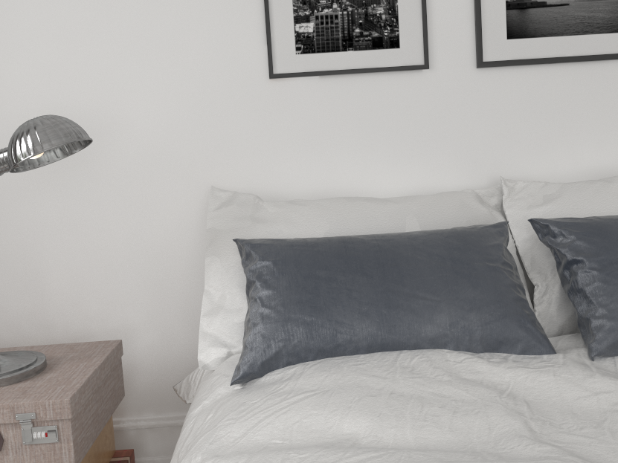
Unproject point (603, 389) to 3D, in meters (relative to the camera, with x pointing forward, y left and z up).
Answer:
(1.48, -0.65, -0.35)

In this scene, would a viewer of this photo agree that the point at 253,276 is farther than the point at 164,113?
No

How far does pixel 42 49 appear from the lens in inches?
86.4

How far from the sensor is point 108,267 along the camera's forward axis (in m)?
2.29

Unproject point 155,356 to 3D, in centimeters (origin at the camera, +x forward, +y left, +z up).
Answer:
(234, 54, -44)

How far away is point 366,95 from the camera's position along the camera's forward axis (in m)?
2.25

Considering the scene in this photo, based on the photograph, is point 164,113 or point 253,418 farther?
point 164,113

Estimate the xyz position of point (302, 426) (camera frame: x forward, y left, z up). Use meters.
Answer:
(1.41, 0.01, -0.41)

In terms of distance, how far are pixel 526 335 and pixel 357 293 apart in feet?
1.42

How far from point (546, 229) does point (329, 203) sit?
25.7 inches

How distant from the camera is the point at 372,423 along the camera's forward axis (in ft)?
4.49

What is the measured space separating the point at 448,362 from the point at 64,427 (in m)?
0.95

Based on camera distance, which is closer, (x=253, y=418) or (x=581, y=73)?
(x=253, y=418)

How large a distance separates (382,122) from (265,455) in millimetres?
1318

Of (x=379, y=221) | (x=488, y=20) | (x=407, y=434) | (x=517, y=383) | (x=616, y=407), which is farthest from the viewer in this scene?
(x=488, y=20)

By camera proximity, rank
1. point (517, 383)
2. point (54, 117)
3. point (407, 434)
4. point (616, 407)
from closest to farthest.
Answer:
1. point (407, 434)
2. point (616, 407)
3. point (517, 383)
4. point (54, 117)

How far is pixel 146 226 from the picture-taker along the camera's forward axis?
7.48 ft

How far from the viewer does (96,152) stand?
2243mm

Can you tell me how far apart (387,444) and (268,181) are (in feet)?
3.82

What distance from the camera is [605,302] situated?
5.56ft

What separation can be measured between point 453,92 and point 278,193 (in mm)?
695

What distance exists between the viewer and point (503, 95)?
227 centimetres

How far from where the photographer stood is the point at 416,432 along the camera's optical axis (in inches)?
52.8
